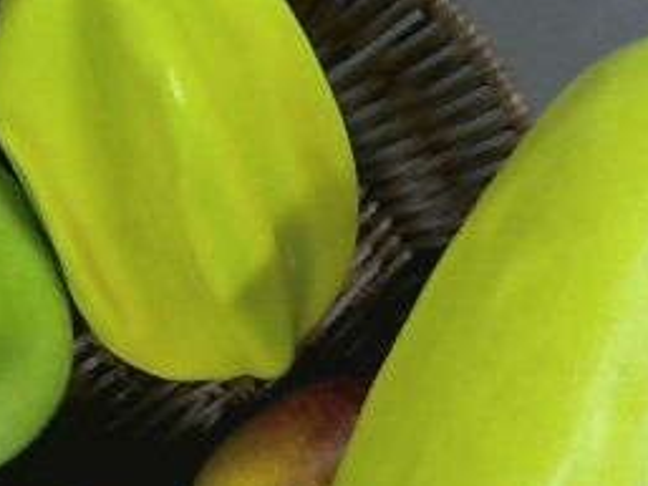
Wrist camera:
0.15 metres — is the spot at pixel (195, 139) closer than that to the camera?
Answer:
No
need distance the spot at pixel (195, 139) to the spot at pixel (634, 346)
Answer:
0.091 metres
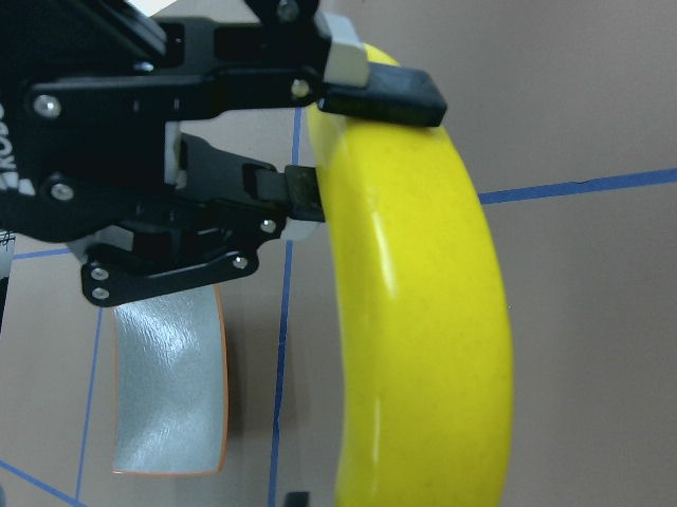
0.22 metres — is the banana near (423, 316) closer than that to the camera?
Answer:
Yes
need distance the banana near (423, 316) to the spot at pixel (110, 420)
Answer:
0.731 metres
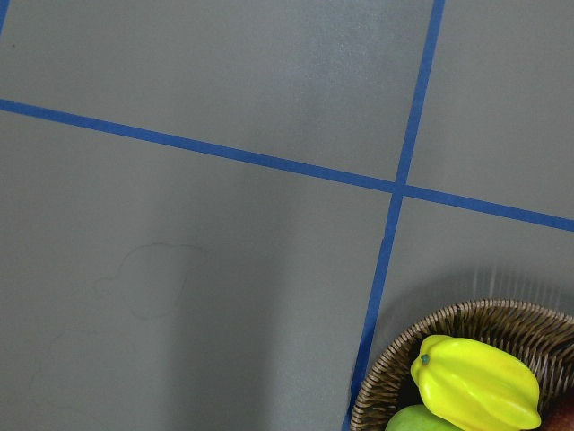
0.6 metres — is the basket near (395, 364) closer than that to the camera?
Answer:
Yes
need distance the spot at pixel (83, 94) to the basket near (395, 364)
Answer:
0.363 metres
